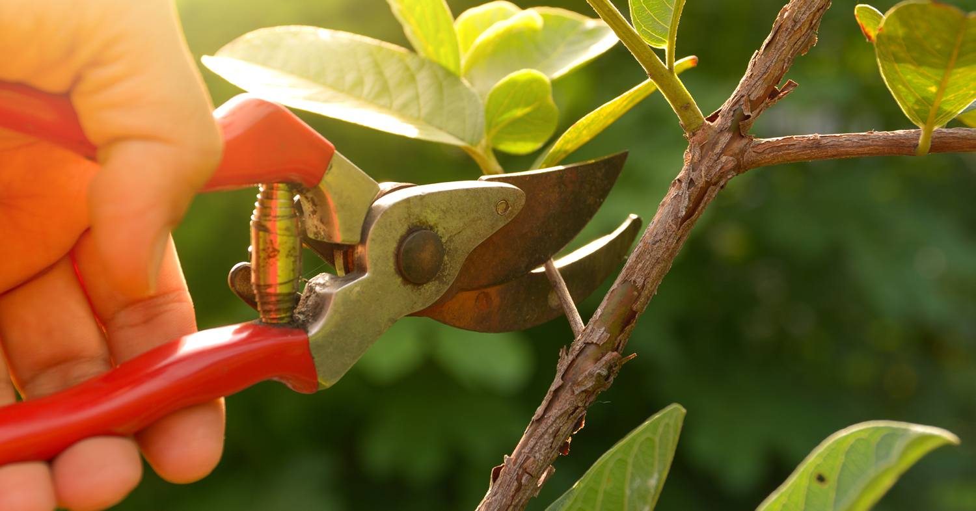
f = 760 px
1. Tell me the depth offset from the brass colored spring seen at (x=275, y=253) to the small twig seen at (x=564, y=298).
About 2.4 cm.
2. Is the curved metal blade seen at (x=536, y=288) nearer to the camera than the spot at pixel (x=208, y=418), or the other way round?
The spot at pixel (x=208, y=418).
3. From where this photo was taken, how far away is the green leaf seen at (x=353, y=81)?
About 17.5 cm.
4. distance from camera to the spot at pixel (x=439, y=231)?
About 17.1 cm.
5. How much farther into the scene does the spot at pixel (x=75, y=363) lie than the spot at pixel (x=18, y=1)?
About 6.7 cm.
